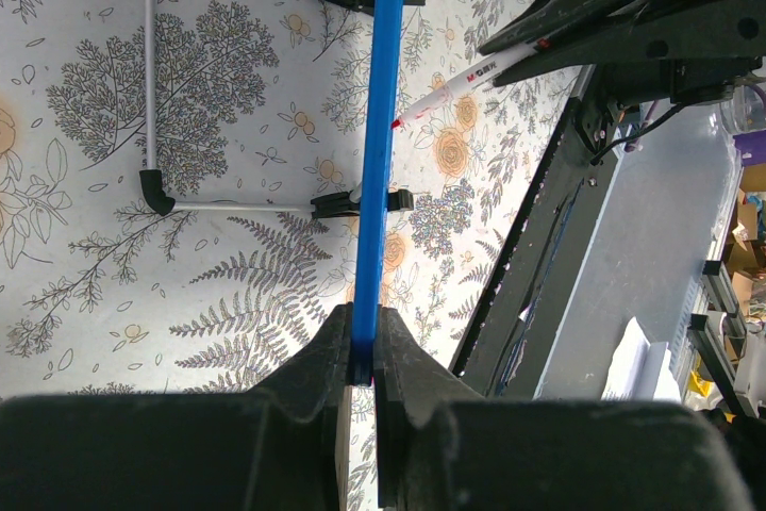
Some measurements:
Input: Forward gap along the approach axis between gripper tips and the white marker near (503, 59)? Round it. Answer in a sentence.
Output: The gripper's remaining advance to be level with the white marker near (503, 59) is 13 cm.
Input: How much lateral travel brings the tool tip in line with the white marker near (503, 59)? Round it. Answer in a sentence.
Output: Laterally, the white marker near (503, 59) lies away from the gripper tips by 6 cm right.
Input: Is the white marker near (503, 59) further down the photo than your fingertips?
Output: No.
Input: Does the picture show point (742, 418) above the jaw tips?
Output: No.
